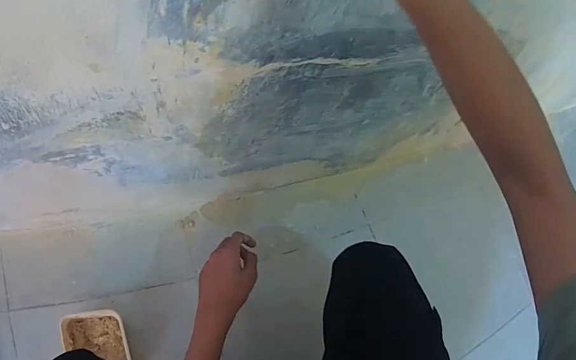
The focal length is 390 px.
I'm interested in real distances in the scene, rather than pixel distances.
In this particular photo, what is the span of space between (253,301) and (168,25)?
571 millimetres

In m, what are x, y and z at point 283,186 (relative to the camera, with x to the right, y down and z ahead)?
(-0.010, 0.015, 0.885)

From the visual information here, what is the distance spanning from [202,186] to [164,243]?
0.472 feet

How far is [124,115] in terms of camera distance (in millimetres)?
467

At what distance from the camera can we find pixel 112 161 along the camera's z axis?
1.825ft

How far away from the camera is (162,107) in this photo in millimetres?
481

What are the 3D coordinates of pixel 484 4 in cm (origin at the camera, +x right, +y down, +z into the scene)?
(31.2, -25.2, 50.1)

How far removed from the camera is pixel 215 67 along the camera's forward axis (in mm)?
448

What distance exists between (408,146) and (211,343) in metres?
0.667

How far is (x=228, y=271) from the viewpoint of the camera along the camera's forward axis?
0.517 metres

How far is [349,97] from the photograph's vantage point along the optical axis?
0.621 meters

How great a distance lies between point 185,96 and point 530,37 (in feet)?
2.330

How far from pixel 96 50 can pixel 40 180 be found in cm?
32.5

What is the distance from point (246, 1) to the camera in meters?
0.367

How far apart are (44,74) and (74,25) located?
0.079 metres

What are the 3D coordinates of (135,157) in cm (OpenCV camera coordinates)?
(-23.3, -3.1, 56.8)

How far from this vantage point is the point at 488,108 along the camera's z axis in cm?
27.9

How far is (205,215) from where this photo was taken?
0.813 m
